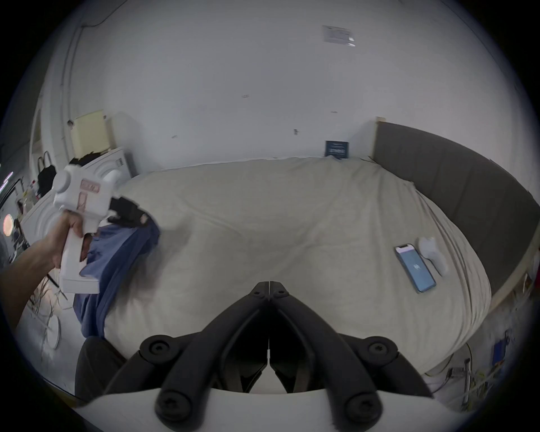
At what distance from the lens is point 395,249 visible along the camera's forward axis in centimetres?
32.7

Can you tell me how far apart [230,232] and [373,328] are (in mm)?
407

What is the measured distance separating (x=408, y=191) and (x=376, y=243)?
0.381 m

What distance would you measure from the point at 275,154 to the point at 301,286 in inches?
40.95

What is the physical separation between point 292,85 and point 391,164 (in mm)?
813

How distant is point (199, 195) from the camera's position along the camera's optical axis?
0.628 metres

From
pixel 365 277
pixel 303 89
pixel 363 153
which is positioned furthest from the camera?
pixel 363 153

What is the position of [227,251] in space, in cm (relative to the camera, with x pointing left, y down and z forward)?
(10.5, 8.6, 38.0)

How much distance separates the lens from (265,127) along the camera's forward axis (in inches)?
40.50

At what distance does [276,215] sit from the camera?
1.592 ft

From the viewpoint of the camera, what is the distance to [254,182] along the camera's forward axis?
27.17 inches

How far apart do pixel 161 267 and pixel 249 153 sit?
101.8cm

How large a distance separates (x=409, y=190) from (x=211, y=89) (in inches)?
52.92

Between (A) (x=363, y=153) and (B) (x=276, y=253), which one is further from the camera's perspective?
(A) (x=363, y=153)

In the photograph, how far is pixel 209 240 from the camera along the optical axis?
41.4 centimetres

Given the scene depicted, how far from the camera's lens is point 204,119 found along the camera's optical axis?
3.283 ft

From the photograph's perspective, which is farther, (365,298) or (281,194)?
(281,194)

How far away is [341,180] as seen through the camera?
2.143ft

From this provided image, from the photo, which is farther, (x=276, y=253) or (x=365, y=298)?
(x=276, y=253)

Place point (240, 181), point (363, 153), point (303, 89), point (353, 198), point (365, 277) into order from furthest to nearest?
point (363, 153) → point (303, 89) → point (240, 181) → point (353, 198) → point (365, 277)

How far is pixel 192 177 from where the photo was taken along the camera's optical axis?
2.740ft

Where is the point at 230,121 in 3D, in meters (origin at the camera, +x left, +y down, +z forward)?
(0.289, -0.693, 1.007)

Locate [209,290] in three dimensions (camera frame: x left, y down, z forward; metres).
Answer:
(0.125, 0.154, 0.293)
